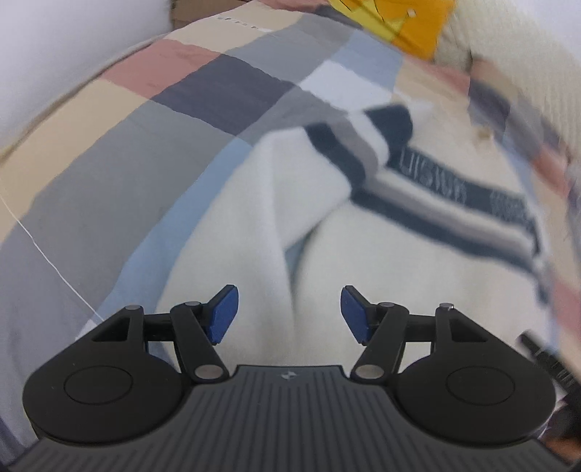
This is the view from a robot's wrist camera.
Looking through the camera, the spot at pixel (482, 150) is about 47.0cm away.
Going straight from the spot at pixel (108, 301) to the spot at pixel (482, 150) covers 68.1cm.
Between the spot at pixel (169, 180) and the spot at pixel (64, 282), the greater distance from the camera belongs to the spot at pixel (169, 180).
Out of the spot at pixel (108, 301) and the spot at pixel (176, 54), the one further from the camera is the spot at pixel (176, 54).
